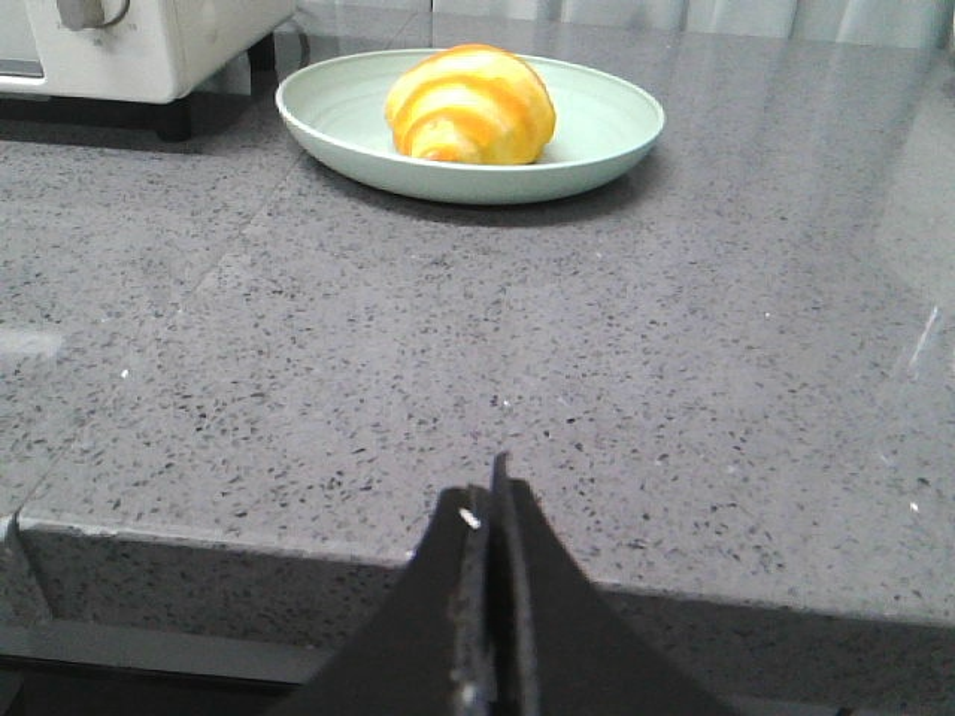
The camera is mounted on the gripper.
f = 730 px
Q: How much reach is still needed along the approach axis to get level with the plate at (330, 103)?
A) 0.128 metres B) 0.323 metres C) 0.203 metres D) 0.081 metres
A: B)
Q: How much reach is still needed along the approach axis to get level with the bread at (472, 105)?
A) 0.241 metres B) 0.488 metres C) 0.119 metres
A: A)
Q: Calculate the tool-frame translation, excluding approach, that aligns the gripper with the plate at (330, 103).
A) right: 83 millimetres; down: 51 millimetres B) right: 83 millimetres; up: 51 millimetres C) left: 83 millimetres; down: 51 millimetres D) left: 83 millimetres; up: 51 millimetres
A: D)
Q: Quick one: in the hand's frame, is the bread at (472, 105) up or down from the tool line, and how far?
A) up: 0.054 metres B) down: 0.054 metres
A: A)
